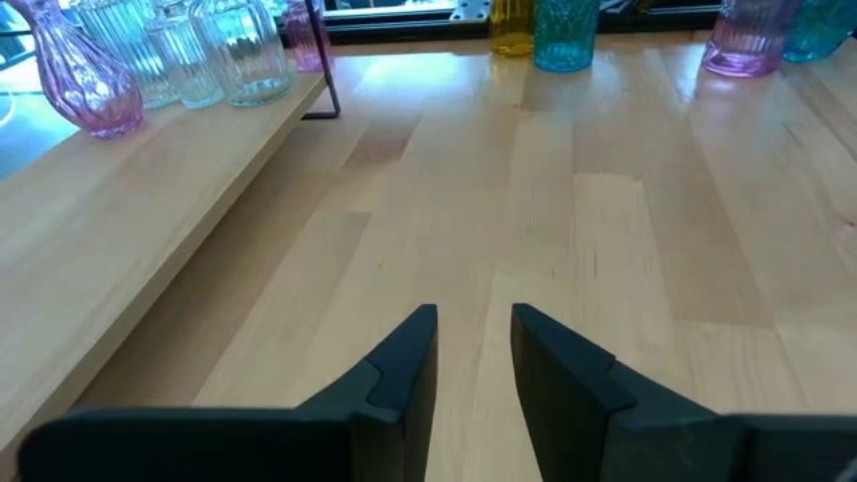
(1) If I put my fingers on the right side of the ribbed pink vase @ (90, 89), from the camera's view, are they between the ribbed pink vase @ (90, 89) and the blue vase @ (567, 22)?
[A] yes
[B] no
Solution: A
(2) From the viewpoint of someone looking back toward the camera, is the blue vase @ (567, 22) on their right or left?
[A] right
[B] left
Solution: B
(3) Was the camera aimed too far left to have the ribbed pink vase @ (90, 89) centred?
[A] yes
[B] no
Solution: B
